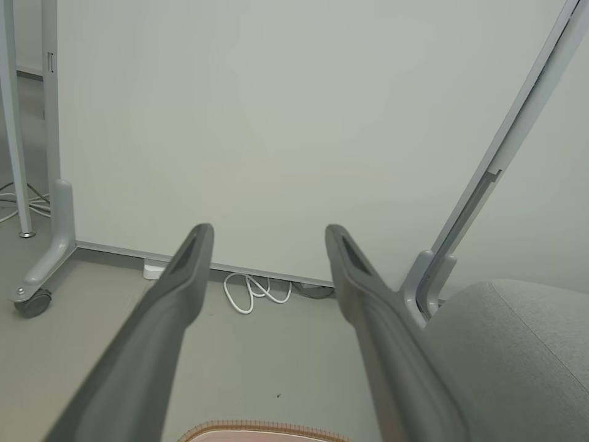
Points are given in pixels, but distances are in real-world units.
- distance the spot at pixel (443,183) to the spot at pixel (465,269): 317 mm
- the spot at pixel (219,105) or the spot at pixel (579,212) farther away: The spot at pixel (579,212)
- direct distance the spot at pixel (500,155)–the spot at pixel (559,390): 541 mm
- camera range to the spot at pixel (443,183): 766 mm
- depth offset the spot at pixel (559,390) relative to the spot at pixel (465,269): -509 mm
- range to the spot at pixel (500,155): 749 mm
